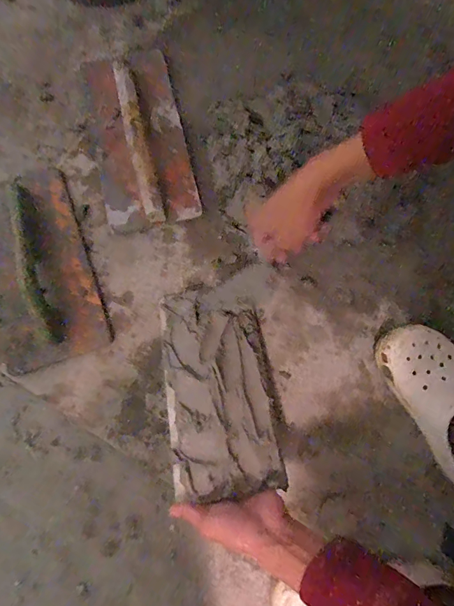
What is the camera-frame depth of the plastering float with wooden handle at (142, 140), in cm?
61.1
